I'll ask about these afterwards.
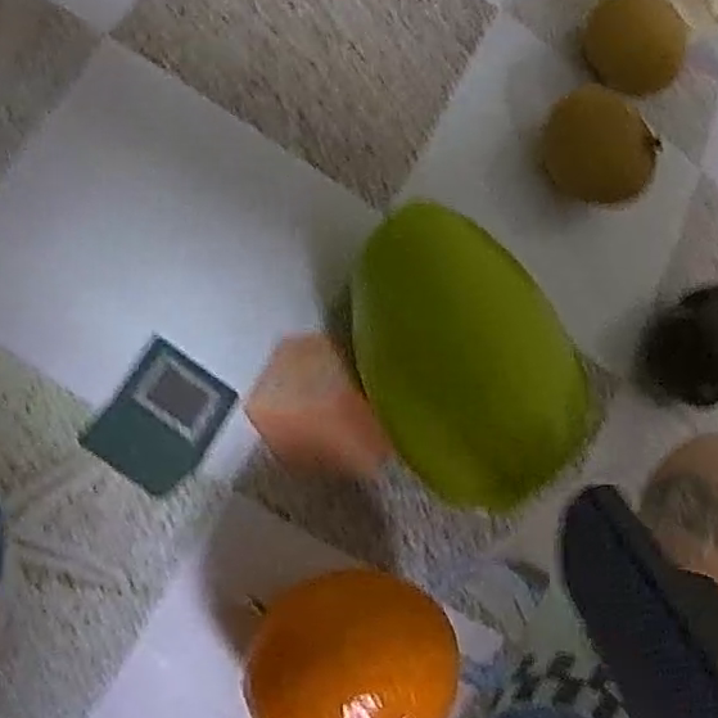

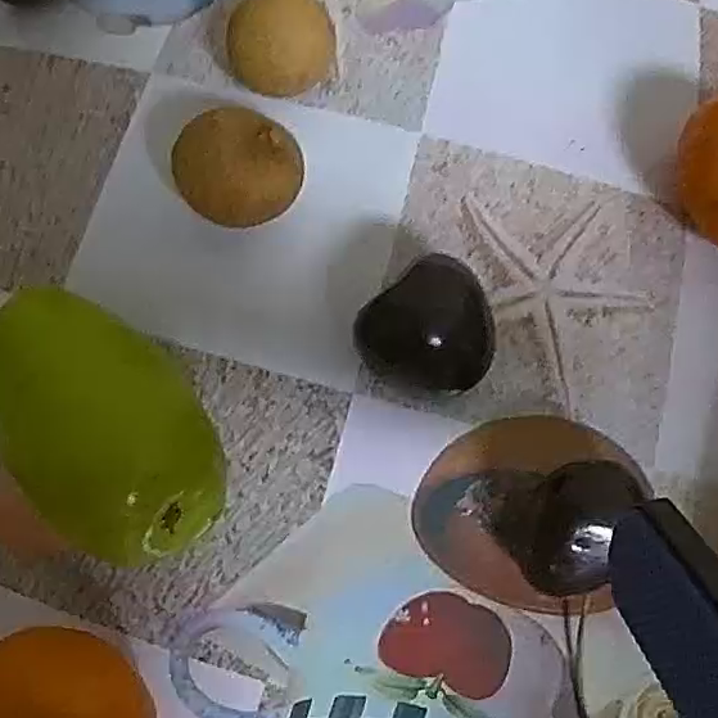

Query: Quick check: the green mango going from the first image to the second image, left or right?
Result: Left
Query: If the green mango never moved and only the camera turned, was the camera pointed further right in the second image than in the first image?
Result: Yes
